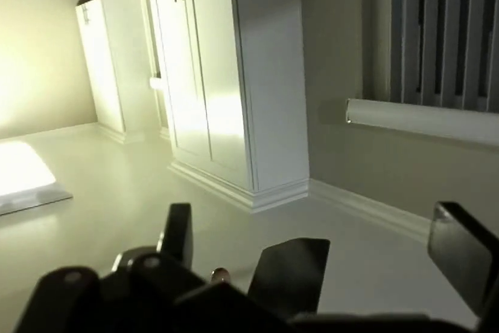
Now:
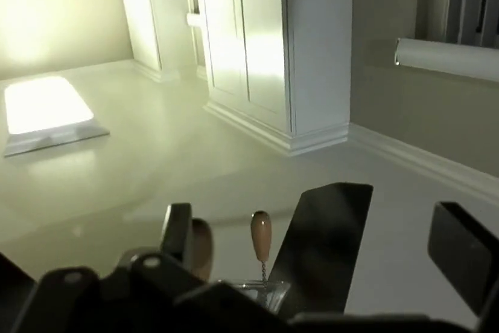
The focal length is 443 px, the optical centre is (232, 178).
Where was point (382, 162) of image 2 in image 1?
[342, 215]
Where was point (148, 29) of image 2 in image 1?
[112, 93]
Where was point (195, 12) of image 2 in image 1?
[157, 76]
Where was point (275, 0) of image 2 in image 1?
[232, 65]
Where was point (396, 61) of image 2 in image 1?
[347, 120]
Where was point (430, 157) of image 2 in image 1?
[387, 208]
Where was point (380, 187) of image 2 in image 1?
[342, 240]
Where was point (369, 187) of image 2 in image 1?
[326, 242]
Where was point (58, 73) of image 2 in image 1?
[20, 138]
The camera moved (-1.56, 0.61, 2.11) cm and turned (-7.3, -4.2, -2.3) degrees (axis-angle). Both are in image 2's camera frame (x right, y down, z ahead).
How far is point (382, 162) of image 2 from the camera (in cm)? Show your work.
In image 1: (342, 215)
Lens distortion: small
Without the rotation = (342, 215) rotated by (7.3, 4.2, 2.3) degrees = (376, 164)
Shift in x = 376 - 382 = -6 px, too small to triangulate
Depth ≈ 181.4 cm
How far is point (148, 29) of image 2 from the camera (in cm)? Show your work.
In image 1: (112, 93)
Lens distortion: small
Without the rotation = (112, 93) rotated by (7.3, 4.2, 2.3) degrees = (148, 30)
Shift in y = 30 - 29 = 1 px, too small to triangulate
Depth ≈ 368.0 cm
